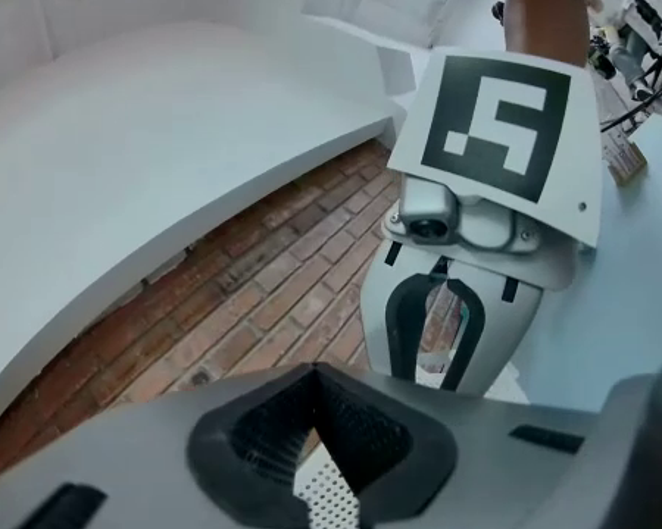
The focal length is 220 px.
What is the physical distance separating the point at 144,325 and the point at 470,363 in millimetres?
531

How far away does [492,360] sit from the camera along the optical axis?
0.325 feet

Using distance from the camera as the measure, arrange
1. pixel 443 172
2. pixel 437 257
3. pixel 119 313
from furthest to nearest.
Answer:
1. pixel 119 313
2. pixel 437 257
3. pixel 443 172

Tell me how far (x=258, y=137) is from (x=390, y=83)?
68.8cm

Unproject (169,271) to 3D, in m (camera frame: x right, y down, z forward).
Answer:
(-0.360, 0.017, 0.427)

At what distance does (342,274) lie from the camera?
58.1 centimetres

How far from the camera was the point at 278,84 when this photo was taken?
2.185 ft

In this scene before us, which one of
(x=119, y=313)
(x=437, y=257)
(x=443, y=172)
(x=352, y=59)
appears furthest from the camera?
(x=352, y=59)

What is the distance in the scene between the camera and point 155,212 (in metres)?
0.332

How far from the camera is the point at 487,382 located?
99 millimetres

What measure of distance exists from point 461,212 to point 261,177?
1.499 feet

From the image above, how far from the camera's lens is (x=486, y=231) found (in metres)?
0.098

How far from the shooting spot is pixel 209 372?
14.96 inches

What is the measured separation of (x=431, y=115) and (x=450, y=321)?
68.4 centimetres

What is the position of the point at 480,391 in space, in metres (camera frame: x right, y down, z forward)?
(0.081, 0.068, 0.100)

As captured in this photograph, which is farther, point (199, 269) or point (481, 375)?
point (199, 269)

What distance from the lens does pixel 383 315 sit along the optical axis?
13.8 cm

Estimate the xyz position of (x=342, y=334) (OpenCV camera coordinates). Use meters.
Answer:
(0.027, 0.164, 0.511)

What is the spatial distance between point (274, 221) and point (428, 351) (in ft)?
1.811

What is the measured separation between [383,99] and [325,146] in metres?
0.463

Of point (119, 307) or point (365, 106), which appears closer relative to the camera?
point (119, 307)

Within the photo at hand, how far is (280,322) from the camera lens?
475 millimetres

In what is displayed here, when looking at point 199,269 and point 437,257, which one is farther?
point 199,269
